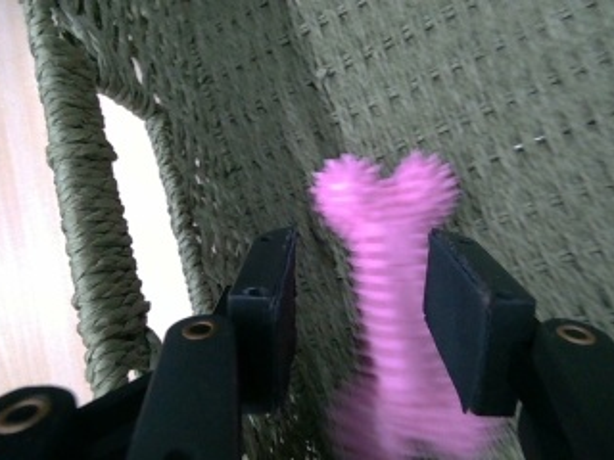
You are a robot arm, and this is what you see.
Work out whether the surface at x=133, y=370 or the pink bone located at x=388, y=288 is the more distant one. the pink bone located at x=388, y=288
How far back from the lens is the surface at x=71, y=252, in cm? 9 centimetres
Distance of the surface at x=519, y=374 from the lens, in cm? 7 centimetres
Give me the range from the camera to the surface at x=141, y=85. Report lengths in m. 0.15 metres
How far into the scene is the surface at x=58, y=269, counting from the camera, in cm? 25 centimetres
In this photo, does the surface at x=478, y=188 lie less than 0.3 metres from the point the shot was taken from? yes
